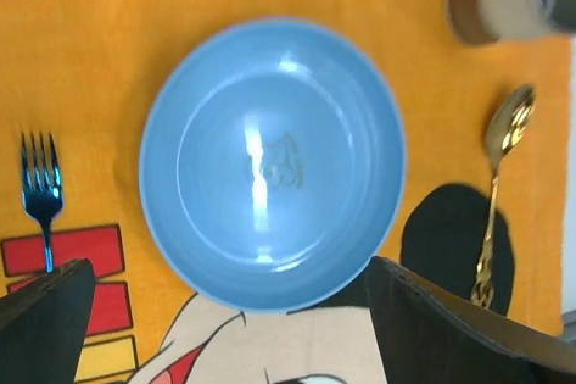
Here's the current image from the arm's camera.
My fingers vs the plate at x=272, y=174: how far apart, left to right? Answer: Right 3.2 centimetres
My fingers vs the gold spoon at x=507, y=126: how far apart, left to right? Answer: Right 23.6 centimetres
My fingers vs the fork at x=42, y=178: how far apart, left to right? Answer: Left 11.8 centimetres
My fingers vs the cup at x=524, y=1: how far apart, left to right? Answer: Right 20.2 centimetres
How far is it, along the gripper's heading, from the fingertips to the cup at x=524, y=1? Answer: Around 23.7 centimetres
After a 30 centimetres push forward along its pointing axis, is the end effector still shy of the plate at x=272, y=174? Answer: No
